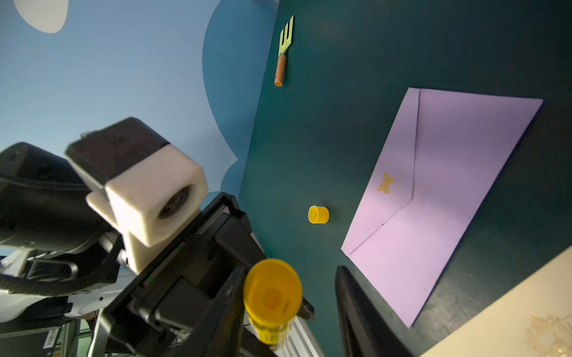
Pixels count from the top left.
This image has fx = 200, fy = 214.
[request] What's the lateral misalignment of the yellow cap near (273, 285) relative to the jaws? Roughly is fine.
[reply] left by 1cm
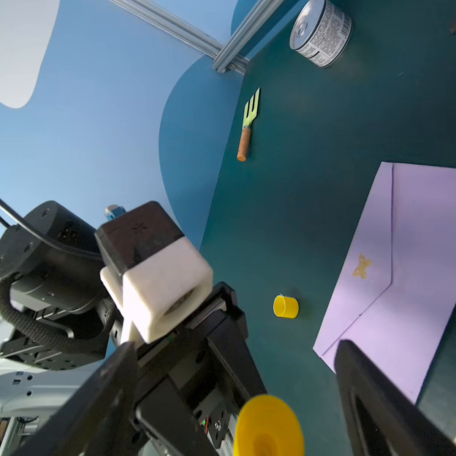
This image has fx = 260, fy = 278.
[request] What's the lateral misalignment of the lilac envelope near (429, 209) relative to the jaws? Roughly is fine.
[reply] right by 18cm
